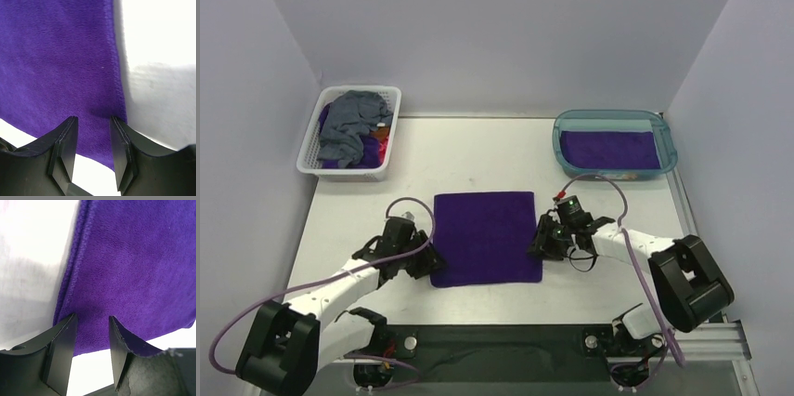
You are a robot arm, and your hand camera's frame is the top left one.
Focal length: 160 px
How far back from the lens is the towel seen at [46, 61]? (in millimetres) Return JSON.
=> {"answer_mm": 157}
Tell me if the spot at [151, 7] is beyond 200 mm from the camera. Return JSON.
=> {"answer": false}
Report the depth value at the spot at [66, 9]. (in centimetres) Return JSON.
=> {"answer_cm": 11.9}
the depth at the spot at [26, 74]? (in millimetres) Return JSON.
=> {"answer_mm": 188}
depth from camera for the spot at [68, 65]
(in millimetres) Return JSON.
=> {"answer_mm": 143}
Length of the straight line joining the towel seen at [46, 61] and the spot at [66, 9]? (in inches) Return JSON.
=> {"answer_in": 2.2}
